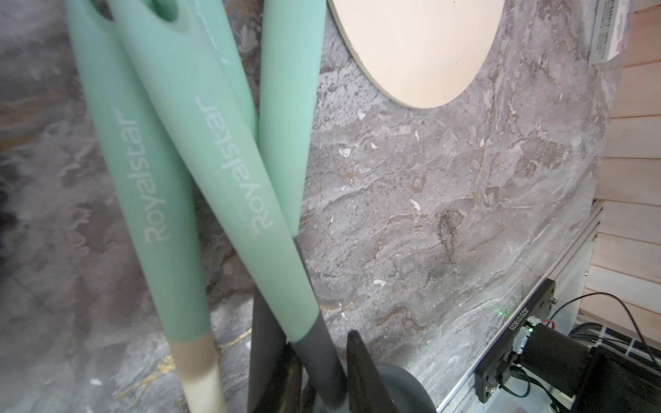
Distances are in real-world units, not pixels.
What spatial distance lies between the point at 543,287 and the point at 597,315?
36.3 cm

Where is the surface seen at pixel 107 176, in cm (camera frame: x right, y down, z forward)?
(-7.0, -1.1, 7.5)

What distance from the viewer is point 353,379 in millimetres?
76

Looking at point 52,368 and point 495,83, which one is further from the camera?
point 495,83

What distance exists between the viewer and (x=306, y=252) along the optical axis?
12.1 cm

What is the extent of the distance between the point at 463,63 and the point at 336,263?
13.9cm

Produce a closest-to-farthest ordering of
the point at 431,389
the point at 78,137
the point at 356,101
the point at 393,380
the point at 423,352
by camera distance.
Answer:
the point at 78,137 → the point at 356,101 → the point at 393,380 → the point at 423,352 → the point at 431,389

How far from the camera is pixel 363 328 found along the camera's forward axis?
158mm

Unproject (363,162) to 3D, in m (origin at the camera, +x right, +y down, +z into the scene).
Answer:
(0.021, -0.025, 0.126)

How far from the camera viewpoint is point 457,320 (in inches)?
9.03

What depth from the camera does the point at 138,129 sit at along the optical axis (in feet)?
0.212

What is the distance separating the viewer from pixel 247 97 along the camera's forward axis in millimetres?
79

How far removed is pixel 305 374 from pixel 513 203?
0.246 metres

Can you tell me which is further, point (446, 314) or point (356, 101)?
point (446, 314)

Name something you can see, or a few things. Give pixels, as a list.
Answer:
- mint handle [229,161]

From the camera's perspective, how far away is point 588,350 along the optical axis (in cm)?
27.9

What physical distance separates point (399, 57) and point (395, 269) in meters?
0.120

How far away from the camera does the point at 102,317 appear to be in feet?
0.272
